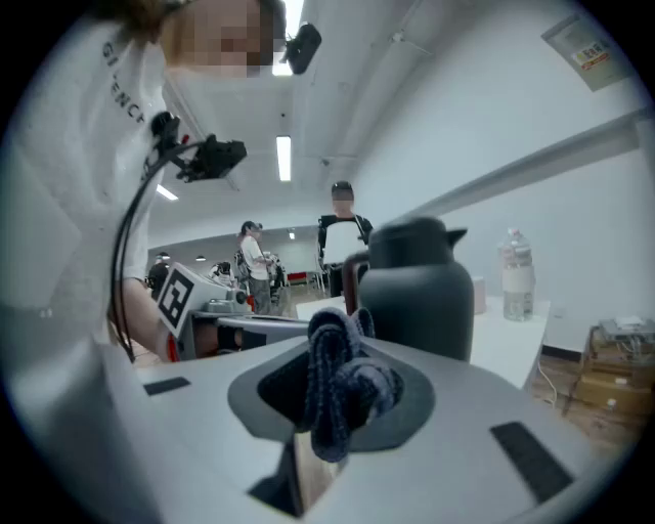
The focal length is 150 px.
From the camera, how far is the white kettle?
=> This photo doesn't show any white kettle.
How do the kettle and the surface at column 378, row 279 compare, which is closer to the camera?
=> Measured from the camera, the closer of the kettle and the surface at column 378, row 279 is the kettle.
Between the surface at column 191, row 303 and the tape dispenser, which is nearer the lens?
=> I'd need a view that shows the tape dispenser, and this one doesn't.
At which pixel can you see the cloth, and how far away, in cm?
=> column 343, row 390, 6.6 cm
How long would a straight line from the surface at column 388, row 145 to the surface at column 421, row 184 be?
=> Straight-line distance, the surface at column 388, row 145 to the surface at column 421, row 184: 86.2 cm.
